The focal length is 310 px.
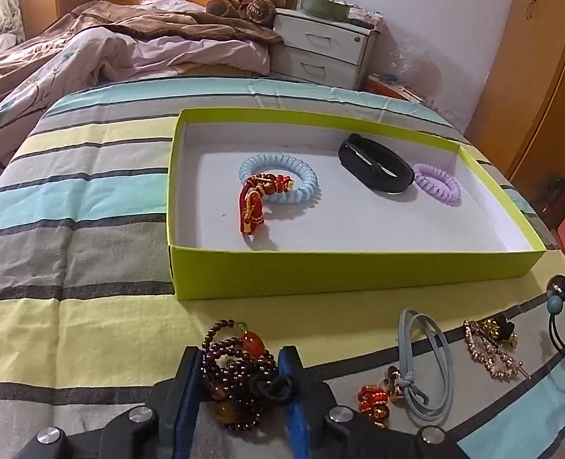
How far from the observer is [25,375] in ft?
0.28

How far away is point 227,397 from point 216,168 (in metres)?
0.16

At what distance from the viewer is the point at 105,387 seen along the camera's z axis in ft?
0.32

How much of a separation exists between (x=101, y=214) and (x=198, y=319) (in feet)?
0.30

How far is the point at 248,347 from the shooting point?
4.59 inches

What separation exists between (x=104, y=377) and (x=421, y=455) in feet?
0.39

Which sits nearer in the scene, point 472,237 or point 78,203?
point 78,203

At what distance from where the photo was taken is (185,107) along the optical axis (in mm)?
295

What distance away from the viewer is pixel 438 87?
4.589ft

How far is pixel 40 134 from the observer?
0.758 ft

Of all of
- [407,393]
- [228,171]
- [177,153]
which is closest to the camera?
[407,393]

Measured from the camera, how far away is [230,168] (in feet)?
0.72

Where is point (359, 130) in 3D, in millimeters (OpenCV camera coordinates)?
(70, -90, 263)

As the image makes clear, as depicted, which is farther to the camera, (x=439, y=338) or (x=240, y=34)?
(x=240, y=34)

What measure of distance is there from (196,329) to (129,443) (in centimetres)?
7.3

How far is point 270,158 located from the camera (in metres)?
0.22

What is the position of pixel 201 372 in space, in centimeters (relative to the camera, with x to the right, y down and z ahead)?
(-2.9, 5.2, 10.1)

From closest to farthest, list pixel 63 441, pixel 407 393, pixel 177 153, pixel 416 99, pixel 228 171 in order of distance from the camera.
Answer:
pixel 63 441 < pixel 407 393 < pixel 177 153 < pixel 228 171 < pixel 416 99

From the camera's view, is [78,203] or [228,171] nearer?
[78,203]

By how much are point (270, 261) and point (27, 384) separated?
0.389 ft

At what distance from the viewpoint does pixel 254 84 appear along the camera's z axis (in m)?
0.37

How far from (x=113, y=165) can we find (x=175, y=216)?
0.08 m

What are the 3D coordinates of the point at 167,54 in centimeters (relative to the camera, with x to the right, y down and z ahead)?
(-31.9, -54.0, 78.1)
